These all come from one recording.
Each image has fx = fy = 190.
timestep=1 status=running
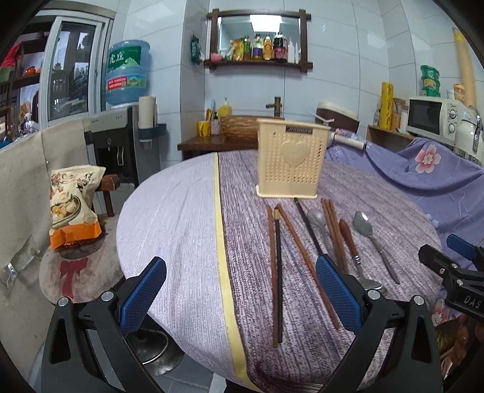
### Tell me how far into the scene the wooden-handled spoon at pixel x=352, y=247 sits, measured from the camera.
Around 23.0 cm.

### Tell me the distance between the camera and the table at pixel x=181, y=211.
Around 32.1 cm.

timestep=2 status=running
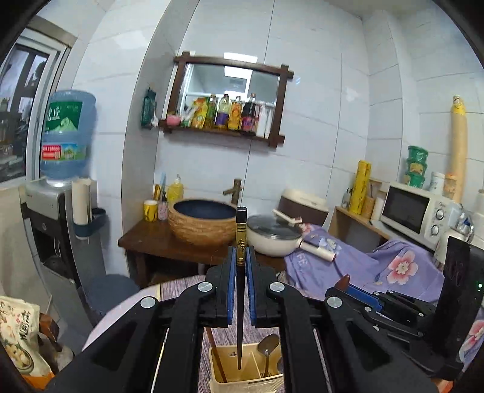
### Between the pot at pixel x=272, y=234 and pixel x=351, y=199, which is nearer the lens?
The pot at pixel x=272, y=234.

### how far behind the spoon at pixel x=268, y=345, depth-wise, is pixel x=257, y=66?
Around 70.1 cm.

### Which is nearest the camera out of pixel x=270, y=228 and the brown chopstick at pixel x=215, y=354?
The brown chopstick at pixel x=215, y=354.

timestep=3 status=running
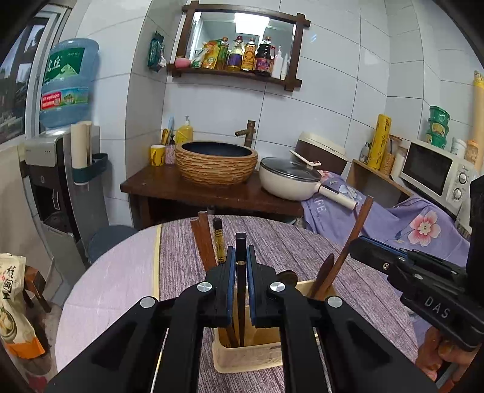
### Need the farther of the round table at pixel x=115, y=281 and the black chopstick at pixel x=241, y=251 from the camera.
The round table.

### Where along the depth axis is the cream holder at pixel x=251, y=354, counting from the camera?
Around 13.3 cm.

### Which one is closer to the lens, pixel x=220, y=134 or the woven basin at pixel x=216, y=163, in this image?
The woven basin at pixel x=216, y=163.

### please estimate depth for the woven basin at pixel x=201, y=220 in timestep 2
Around 75.3 cm.

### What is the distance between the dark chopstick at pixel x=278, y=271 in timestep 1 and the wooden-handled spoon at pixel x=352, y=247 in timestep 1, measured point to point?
Around 12.1 cm.

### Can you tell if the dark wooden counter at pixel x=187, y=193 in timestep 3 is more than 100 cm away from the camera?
No.

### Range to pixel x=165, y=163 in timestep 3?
Around 96.8 cm.

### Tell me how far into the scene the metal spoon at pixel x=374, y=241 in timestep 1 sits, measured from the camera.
Around 24.4 cm.

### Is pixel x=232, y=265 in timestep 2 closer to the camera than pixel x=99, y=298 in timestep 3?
Yes.

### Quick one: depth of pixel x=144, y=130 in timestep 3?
Around 80.3 cm.

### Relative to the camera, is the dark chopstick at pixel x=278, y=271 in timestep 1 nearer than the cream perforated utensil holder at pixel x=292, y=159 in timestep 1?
Yes.

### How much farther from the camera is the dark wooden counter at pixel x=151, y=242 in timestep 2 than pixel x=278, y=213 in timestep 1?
45.2 cm.

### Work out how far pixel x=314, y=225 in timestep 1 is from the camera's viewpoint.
Around 28.9 cm.

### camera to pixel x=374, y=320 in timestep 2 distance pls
Around 9.2 cm.

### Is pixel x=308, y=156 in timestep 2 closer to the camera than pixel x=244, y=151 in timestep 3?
No.

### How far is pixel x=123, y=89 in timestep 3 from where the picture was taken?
Around 54.8 cm.

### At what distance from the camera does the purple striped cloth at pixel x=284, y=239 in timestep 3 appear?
Around 52.6 cm.

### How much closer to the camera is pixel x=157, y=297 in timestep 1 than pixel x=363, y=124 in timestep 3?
82.1 cm.

